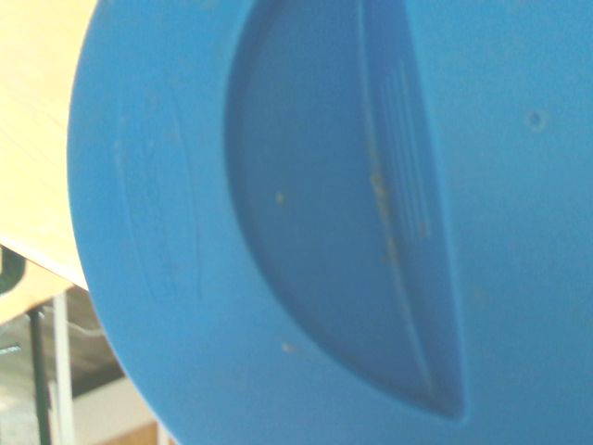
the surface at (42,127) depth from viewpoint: 38cm
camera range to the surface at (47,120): 38cm
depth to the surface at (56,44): 34cm
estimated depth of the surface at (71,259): 49cm
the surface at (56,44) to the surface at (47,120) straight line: 6cm
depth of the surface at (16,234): 46cm
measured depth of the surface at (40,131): 38cm
